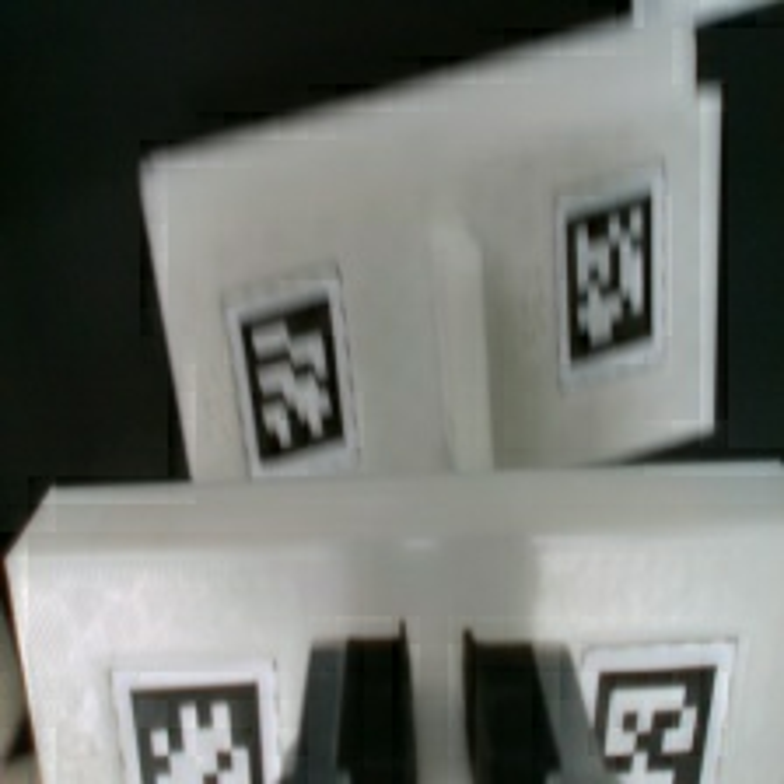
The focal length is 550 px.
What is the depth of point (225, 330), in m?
0.122
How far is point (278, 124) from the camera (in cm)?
12.6
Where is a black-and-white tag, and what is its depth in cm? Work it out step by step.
Position in the image: (288, 341)
Endpoints: (239, 383), (346, 371)
Size in the image = √((346 - 239)² + (383 - 371)²) = 108 px
Physical size ≈ 2.4 cm
Distance from the camera = focal length × physical size / size in the image = 550 × 2.4 / 108 = 12.2 cm
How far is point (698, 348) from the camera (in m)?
0.134
